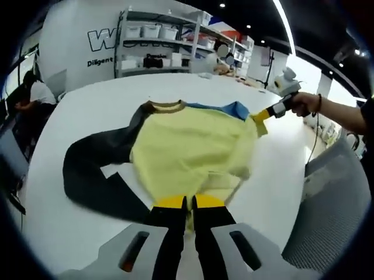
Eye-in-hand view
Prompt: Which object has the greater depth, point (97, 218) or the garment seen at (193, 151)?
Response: The garment seen at (193, 151).

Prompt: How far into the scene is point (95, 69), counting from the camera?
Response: Approximately 1524 mm.

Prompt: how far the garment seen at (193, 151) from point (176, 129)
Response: Approximately 81 mm.

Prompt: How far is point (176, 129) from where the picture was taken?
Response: Approximately 290 mm.

